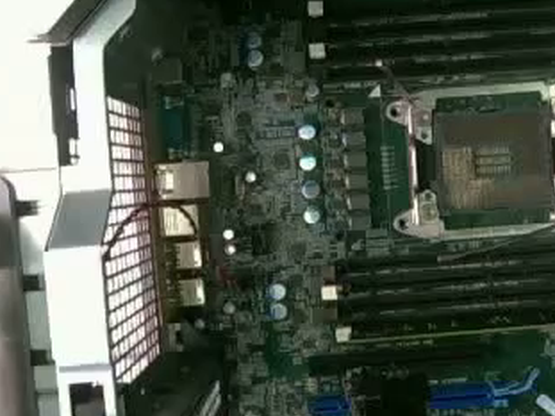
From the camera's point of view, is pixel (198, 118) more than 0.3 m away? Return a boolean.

true

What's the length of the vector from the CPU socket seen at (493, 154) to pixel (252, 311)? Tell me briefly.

I get 0.144 m.

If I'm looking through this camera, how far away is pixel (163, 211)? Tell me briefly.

About 0.331 m.

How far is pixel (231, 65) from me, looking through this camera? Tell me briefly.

It's 0.354 m away.

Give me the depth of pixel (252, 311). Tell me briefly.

0.359 m.

